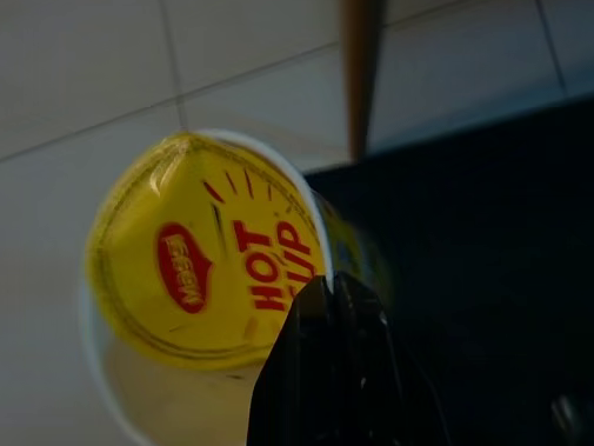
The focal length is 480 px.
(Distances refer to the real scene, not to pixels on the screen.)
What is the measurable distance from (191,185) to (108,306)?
0.044 meters

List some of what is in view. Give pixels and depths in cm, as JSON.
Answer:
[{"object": "yellow cup lid", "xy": [201, 255], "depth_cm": 14.9}]

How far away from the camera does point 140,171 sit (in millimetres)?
151

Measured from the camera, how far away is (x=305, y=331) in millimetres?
81

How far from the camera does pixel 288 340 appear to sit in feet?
0.265

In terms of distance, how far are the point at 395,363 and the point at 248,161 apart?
0.282ft

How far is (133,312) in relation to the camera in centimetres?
14.4

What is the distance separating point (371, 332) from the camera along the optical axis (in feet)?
0.263

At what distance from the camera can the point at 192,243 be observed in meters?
0.149

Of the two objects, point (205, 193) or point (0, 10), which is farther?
point (0, 10)

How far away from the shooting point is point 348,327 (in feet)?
0.269

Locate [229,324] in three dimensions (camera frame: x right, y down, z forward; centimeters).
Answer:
(-2.0, 3.1, 14.6)

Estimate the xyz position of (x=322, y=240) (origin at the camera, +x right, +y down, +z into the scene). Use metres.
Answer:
(0.007, 0.004, 0.122)

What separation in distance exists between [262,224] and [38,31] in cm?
88.1

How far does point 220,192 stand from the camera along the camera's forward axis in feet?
0.487

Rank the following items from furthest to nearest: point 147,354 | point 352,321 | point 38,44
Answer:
point 38,44 > point 147,354 > point 352,321

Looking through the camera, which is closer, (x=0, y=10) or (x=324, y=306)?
(x=324, y=306)

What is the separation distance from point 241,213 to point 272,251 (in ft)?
0.050
